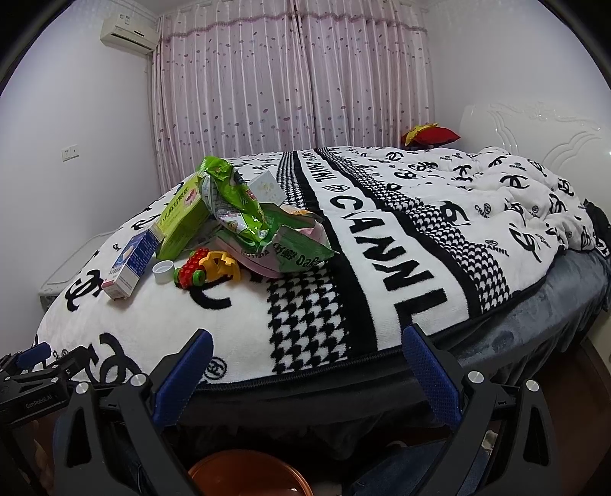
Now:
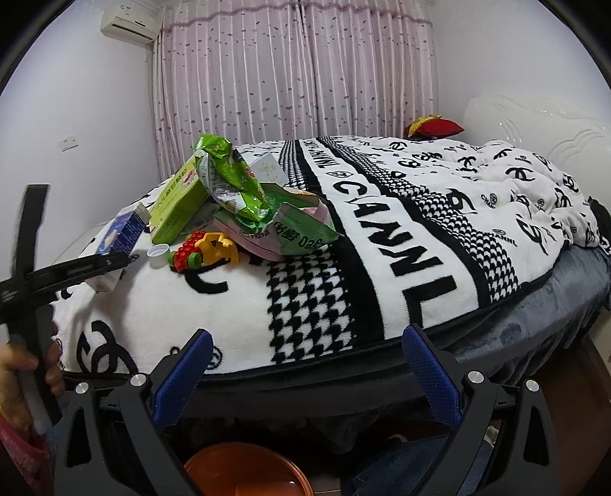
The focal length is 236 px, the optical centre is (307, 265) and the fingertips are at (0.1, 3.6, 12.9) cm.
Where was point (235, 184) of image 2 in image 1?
[236, 205]
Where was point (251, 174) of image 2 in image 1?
[252, 196]
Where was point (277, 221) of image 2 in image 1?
[276, 242]
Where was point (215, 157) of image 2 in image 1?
[217, 179]
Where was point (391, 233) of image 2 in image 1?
[386, 248]
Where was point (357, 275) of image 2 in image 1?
[351, 290]
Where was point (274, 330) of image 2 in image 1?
[275, 343]
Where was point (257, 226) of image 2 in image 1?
[258, 245]
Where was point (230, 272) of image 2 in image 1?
[232, 288]
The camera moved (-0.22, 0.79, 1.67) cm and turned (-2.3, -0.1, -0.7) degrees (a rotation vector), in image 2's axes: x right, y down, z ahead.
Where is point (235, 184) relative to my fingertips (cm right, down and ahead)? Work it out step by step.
Match in image 1: (236, 205)
Lens distortion: too large to triangulate
Estimated depth ≈ 23.1 cm
Right of the camera ≈ -7.6 cm
Down from the camera ≈ -8.5 cm
Offset = (right, down, depth) − fingertips = (-7.6, -8.5, 23.1) − (0.1, 3.6, 12.9) = (-7.7, -12.1, 10.2) cm
Between the fingers? no
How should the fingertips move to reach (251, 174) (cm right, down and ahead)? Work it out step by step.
Match in image 1: (252, 196)
Lens distortion: too large to triangulate
Estimated depth ≈ 22.8 cm
Right of the camera ≈ -5.8 cm
Down from the camera ≈ -9.5 cm
Offset = (right, down, depth) − fingertips = (-5.8, -9.5, 22.8) − (0.1, 3.6, 12.9) = (-5.9, -13.1, 9.9) cm
Between the fingers? no
